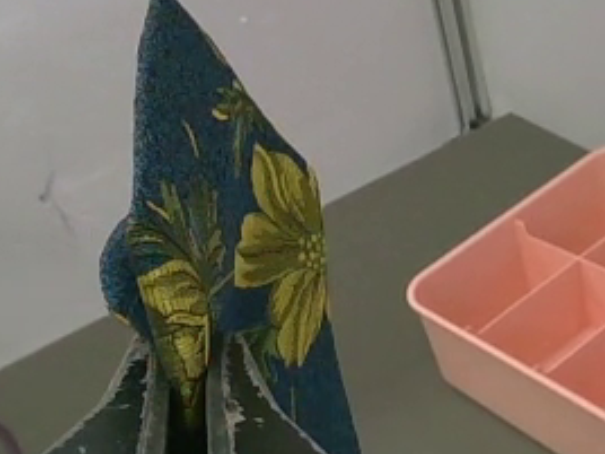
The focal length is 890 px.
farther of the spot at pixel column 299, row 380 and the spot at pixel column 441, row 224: The spot at pixel column 441, row 224.
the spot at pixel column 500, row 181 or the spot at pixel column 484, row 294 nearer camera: The spot at pixel column 484, row 294.
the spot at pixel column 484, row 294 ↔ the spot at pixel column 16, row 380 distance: 44.5 cm.
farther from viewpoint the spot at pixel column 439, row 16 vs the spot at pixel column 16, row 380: The spot at pixel column 439, row 16.
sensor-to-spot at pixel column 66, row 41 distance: 82.7 cm.
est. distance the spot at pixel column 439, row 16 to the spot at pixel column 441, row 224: 25.5 cm.
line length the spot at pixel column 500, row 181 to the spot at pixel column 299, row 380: 75.2 cm.
